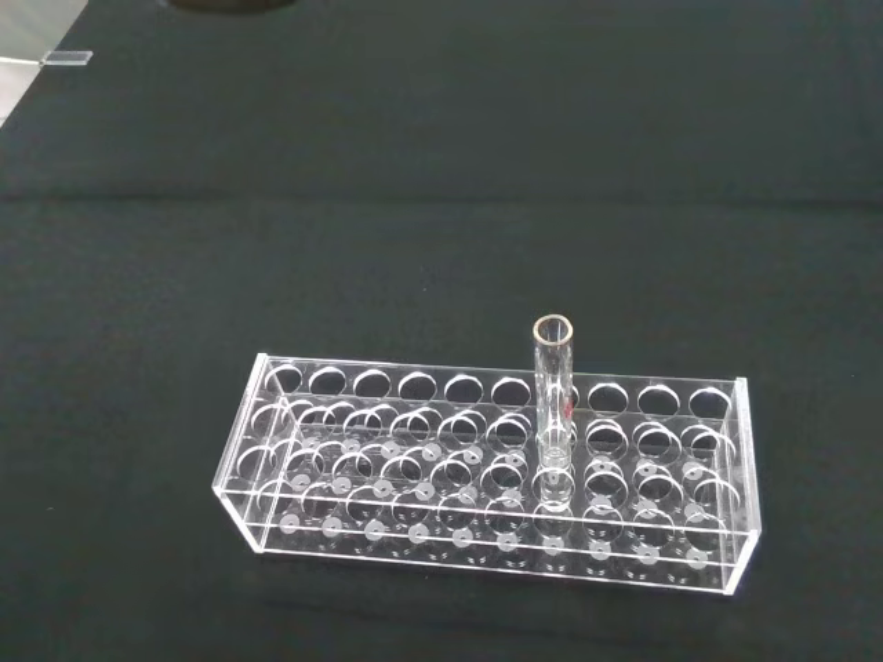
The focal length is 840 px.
Q1. Quick check: width of the tube near (555, 400)? Tell me briefly.
A1. Something like 0.016 m.

Q2. Please report the distance between the lens and the rack near (482, 476). Tell me briefly.
A2. About 0.445 m.

Q3. How far is the tube near (555, 400) from me, looking through this camera? Tell me briefly.
A3. I'd estimate 0.374 m.

